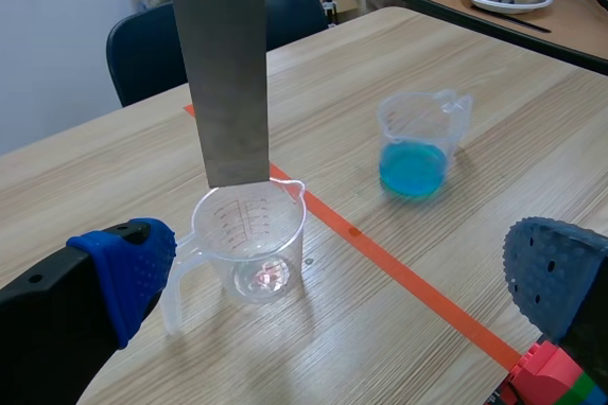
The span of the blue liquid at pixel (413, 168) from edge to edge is 7.0 cm.
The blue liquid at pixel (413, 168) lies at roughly 44.3 cm from the camera.
